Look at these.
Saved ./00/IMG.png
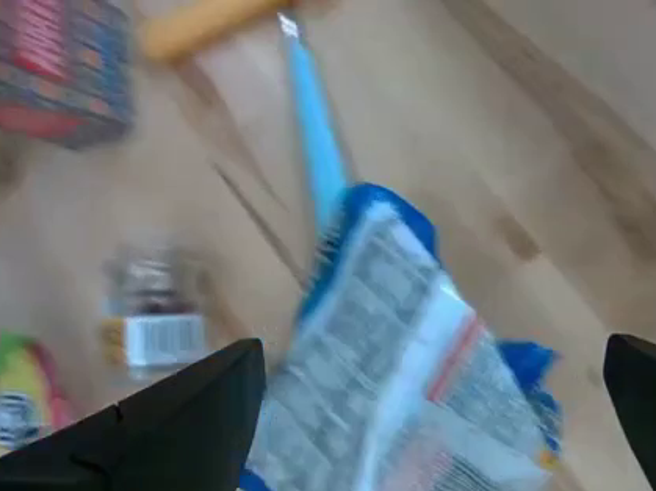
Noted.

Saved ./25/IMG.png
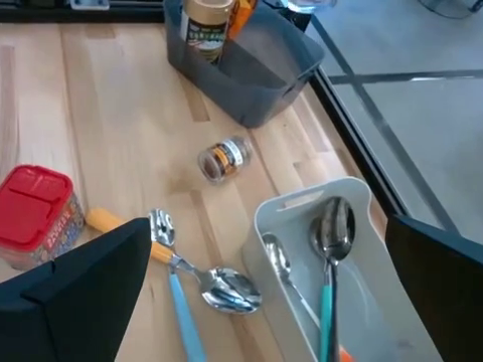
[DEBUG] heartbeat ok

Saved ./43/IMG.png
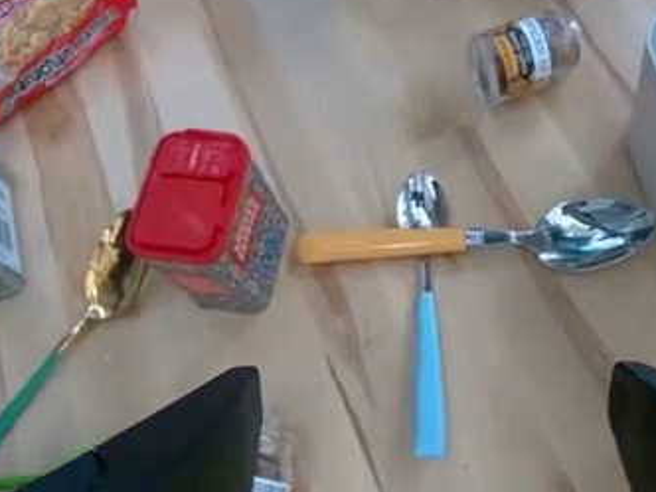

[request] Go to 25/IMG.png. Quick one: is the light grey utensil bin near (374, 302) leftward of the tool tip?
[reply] no
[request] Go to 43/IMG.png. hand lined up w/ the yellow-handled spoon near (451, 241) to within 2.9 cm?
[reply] no
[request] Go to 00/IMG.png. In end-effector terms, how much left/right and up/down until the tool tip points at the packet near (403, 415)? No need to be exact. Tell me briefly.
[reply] Jog 1 cm to the left and 3 cm down.
